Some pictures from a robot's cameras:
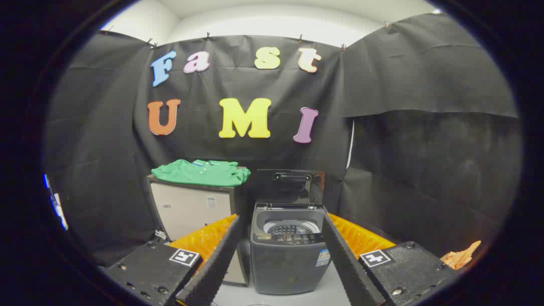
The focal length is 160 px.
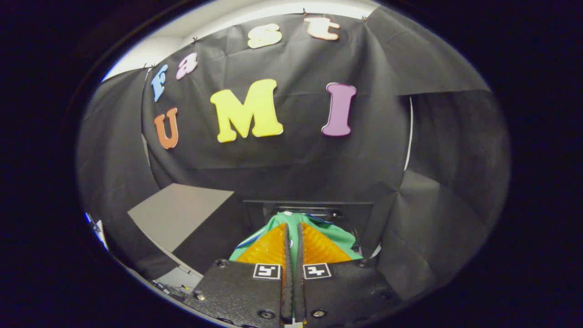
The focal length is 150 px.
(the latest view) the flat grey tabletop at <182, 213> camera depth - 29.3 centimeters
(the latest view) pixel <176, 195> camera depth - 39.4 centimeters
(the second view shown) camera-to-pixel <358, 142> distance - 68.3 centimeters
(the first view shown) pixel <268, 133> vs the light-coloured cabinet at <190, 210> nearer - The light-coloured cabinet at <190, 210>
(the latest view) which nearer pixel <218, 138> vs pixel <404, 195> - Pixel <404, 195>
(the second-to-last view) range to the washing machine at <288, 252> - 52.5 centimeters
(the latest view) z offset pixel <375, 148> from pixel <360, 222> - 28.9 centimeters
